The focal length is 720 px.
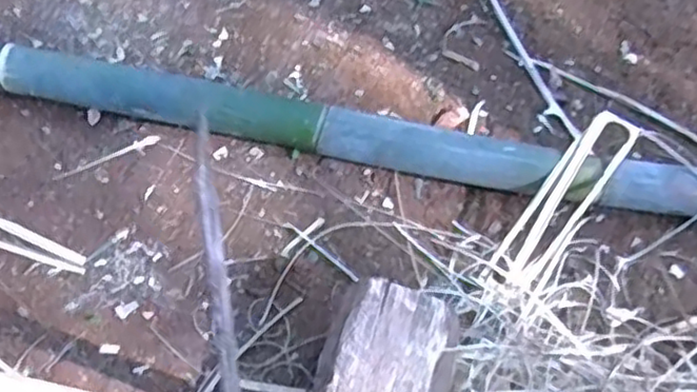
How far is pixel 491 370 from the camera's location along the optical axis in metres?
0.768

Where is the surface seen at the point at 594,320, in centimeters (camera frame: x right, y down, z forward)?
(30.3, 15.4, 88.7)

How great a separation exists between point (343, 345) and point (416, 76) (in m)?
0.581

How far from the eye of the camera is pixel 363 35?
3.994 ft

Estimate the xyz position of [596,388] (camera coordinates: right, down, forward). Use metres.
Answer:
(0.268, 0.208, 0.778)

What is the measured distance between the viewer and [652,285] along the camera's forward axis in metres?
0.937

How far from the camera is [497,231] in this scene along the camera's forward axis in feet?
3.201

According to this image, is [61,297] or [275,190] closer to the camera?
[61,297]

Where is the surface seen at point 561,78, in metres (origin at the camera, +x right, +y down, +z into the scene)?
(0.343, -0.189, 1.158)

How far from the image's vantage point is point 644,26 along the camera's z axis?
1.277 m

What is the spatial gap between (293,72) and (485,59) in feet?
1.080

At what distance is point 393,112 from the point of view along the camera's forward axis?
108.2 centimetres

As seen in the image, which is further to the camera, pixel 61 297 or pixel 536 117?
pixel 536 117

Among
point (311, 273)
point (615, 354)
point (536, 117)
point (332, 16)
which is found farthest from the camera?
point (332, 16)

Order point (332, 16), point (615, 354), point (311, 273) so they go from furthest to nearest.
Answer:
point (332, 16) → point (311, 273) → point (615, 354)

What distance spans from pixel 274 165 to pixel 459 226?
0.268 meters

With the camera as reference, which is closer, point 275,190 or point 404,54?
point 275,190

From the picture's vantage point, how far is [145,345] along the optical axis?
0.835 metres

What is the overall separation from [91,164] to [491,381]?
1.993 ft

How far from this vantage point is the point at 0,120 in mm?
1031

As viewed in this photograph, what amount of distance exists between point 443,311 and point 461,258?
8.20 inches

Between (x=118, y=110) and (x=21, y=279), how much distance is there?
26.9 cm

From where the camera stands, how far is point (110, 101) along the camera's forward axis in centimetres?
100.5
